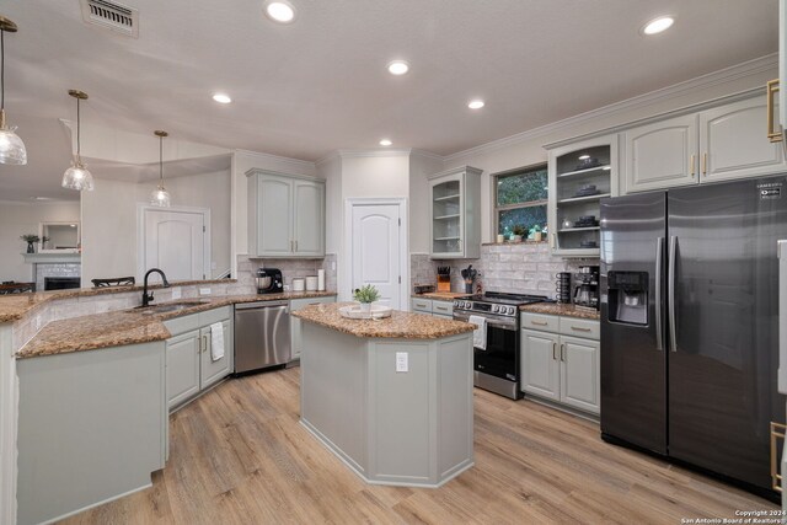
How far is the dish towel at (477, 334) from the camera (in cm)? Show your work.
Edges: (477, 315), (477, 349)
Physical size ≈ 34.2 cm
Size in the image = 349 - 315 = 34 px
Focal length ≈ 350 px
Distance from the camera = focal length · physical size / size in the image = 350 · 34.2 / 34 = 352.1 cm
